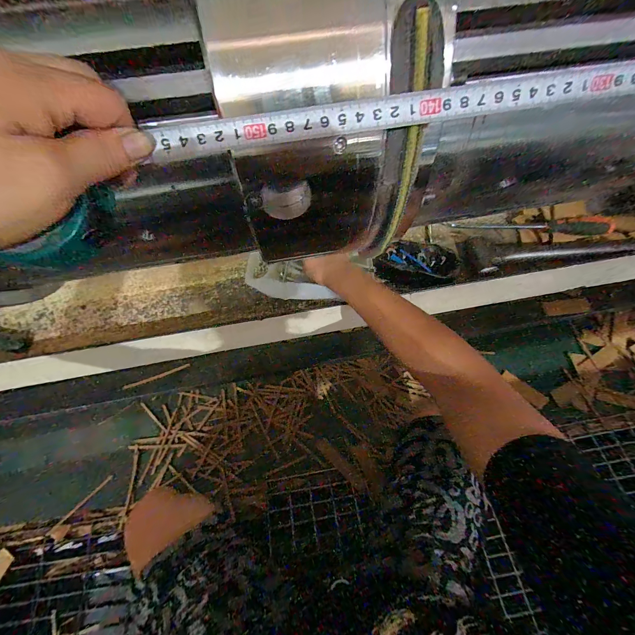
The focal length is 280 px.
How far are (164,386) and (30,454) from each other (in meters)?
0.365

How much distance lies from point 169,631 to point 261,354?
0.585 metres

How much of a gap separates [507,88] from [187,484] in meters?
0.967

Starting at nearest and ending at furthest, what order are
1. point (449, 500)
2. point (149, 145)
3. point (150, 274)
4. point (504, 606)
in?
point (149, 145)
point (504, 606)
point (449, 500)
point (150, 274)

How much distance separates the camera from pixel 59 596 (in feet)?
2.276

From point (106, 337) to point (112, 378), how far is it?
0.405 meters

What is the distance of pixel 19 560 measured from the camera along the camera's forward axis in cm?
70.7

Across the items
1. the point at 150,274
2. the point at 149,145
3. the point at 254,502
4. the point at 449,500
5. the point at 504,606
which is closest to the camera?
the point at 149,145

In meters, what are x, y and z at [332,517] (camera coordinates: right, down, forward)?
(0.039, 0.514, 0.723)

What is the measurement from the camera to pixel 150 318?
0.534 meters

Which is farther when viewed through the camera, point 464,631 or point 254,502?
point 254,502

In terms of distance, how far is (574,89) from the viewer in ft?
0.529

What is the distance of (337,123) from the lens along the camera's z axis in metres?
0.161

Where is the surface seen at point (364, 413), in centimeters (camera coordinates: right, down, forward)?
(13.7, 28.0, 82.1)

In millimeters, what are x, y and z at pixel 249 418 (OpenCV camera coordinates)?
(-202, 302, 843)

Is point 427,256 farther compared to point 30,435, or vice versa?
point 30,435

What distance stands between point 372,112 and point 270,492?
0.856m

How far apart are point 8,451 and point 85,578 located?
1.264ft

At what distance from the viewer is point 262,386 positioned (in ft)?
2.839

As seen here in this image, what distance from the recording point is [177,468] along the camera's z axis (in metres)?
0.790

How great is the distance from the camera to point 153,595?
0.432m

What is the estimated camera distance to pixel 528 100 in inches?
6.38

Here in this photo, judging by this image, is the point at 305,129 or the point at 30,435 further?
the point at 30,435
